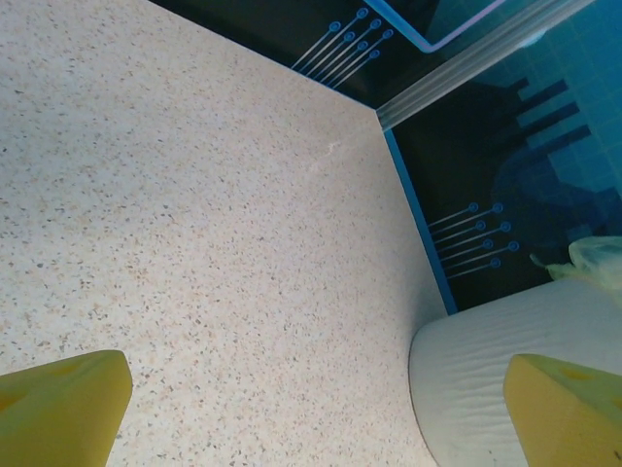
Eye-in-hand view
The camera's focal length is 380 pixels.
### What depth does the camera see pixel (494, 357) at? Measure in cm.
Around 44.0 cm.

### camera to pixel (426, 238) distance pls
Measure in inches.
Around 29.0 in.

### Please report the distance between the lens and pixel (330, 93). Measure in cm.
Around 65.9 cm.

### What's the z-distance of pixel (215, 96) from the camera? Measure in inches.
Around 17.3 in.

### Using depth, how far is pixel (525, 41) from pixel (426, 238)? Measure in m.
Around 0.382 m.

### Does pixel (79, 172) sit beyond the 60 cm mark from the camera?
No.

